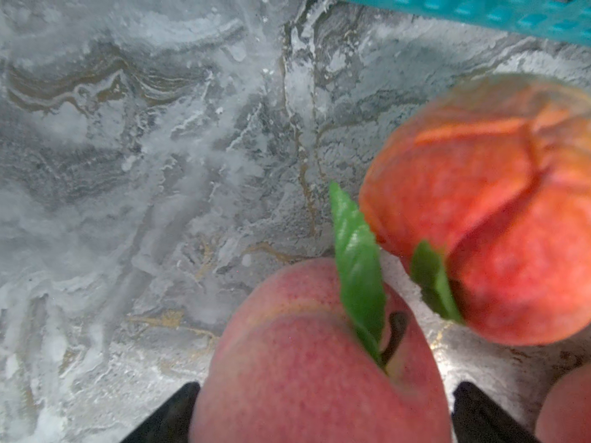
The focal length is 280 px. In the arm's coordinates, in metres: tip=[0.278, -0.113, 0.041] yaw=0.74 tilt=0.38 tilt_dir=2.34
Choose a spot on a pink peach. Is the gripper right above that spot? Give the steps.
Pink peach: at (308, 437)
Where the gripper would land: (330, 399)
Offset right in the picture ≈ -0.004 m
Offset up in the picture ≈ 0.013 m (as if seen from straight overhead; perspective puts the point's pixel below the landing spot)
Picture right, in the arm's axes = (cos(yaw), sin(yaw)) = (cos(0.74), sin(0.74)) = (0.738, 0.674)
Picture up, in the arm's axes = (-sin(yaw), cos(yaw)) = (-0.674, 0.738)
Move = offset right · picture right + offset up · picture up = -0.004 · (0.738, 0.674) + 0.013 · (-0.674, 0.738) = (-0.012, 0.007) m
Goal = tip + move = (0.278, -0.113) + (-0.012, 0.007) = (0.266, -0.106) m
Distance to move = √((-0.012)² + 0.007²) = 0.014 m
Lined up (within 0.02 m)? 0.014 < 0.02, so yes
